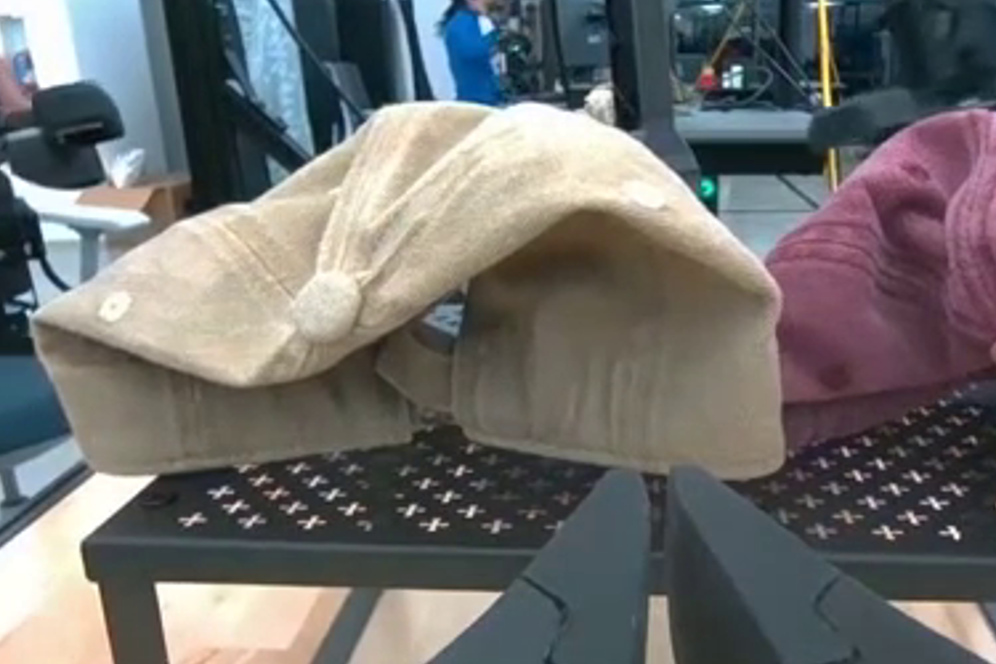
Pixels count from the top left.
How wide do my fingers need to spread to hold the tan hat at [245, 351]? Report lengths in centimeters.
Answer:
The tan hat at [245, 351]: about 9.9 centimeters.
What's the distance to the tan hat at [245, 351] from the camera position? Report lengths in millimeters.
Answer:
212 millimeters or so.
